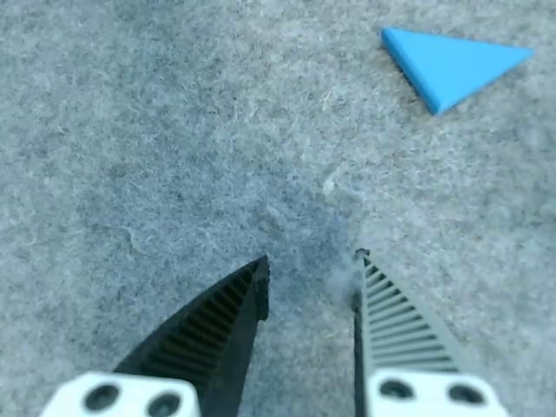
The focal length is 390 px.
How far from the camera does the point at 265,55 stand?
145 mm

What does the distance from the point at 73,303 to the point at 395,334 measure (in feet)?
0.380

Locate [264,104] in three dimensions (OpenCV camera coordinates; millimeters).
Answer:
(-5, -38, 143)

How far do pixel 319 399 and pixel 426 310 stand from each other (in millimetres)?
60

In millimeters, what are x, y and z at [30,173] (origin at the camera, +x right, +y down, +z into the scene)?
(-95, -13, 152)

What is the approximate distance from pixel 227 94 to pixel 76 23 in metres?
0.070

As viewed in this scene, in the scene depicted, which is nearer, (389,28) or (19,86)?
(389,28)

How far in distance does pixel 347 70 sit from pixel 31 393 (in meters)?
0.163

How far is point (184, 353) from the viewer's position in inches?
3.51

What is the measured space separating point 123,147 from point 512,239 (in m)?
0.140

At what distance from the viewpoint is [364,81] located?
0.140 meters

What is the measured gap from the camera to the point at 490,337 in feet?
0.412

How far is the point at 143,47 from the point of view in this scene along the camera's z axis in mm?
152

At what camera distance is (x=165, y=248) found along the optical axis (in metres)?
0.141

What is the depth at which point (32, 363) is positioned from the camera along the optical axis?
14.3cm

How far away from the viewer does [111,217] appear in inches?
5.73

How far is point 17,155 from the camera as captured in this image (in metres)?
0.153

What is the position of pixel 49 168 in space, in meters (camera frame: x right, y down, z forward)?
(-0.088, -0.015, 0.151)

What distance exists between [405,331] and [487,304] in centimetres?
5.8

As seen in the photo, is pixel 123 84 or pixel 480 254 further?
pixel 123 84

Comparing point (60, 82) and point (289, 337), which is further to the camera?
point (60, 82)
